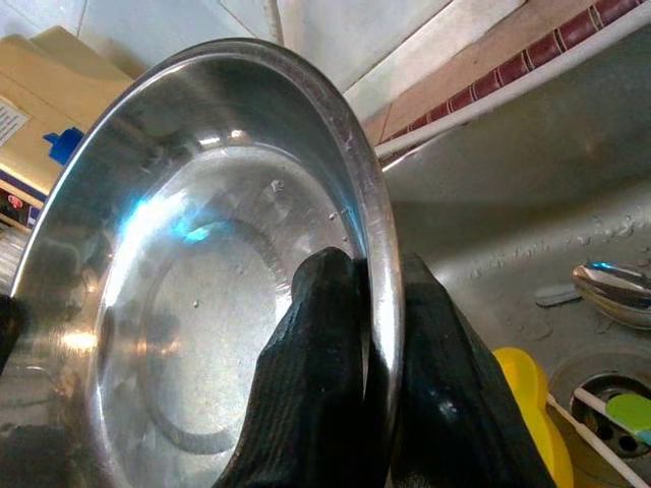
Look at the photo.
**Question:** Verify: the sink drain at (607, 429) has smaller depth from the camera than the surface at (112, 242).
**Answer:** no

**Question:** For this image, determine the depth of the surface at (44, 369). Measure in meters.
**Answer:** about 0.168 m

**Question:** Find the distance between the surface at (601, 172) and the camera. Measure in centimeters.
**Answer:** about 28.4 cm

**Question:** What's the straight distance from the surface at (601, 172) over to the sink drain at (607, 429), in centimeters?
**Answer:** about 17.2 cm

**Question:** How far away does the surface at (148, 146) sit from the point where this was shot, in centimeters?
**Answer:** about 16.4 cm

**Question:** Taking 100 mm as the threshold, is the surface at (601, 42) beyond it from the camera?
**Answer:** yes

